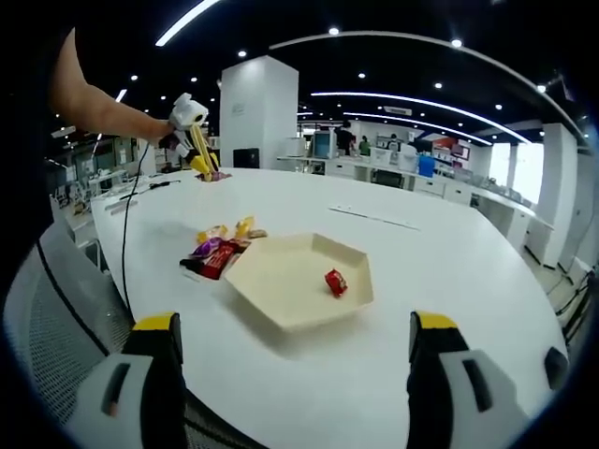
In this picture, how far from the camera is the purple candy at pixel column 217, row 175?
The camera is 399 mm from the purple candy at pixel column 217, row 175.
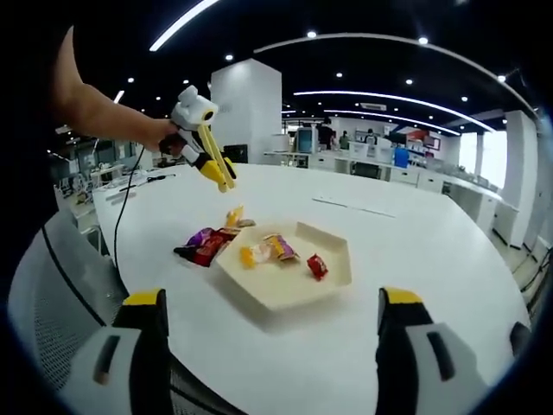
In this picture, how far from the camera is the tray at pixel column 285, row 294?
The camera is 230 mm from the tray at pixel column 285, row 294.
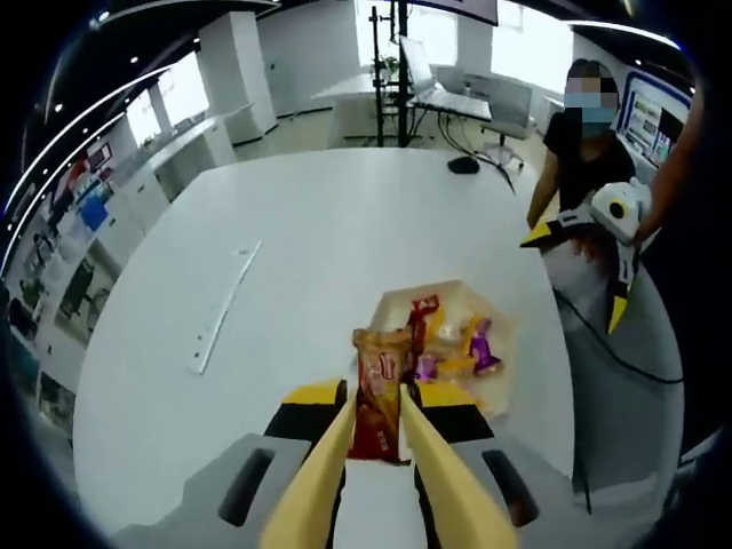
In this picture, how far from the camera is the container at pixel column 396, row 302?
The camera is 342 mm from the container at pixel column 396, row 302.
